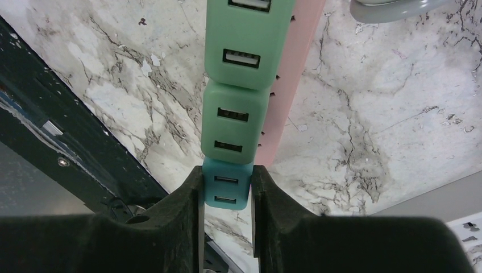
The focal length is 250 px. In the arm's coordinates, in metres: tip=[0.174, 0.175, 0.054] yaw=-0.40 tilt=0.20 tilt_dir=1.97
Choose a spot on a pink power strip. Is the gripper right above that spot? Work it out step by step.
Pink power strip: at (273, 121)
Where the gripper would land: (231, 168)
Gap right in the image ≈ 0.023 m
Gap up in the image ≈ 0.016 m
Image right, in the arm's axes = (cos(yaw), sin(yaw)) = (cos(-0.40), sin(-0.40)) = (0.921, -0.389)
Image up, in the arm's axes = (-sin(yaw), cos(yaw)) = (0.389, 0.921)
Move = gap right · image right + gap up · image up = 0.023 · (0.921, -0.389) + 0.016 · (0.389, 0.921) = (0.027, 0.006) m
Goal = tip + move = (0.174, 0.175) + (0.027, 0.006) = (0.201, 0.181) m
Distance to move = √(0.027² + 0.006²) = 0.028 m
Lined up (within 0.02 m)? 0.028 ≥ 0.02, so no
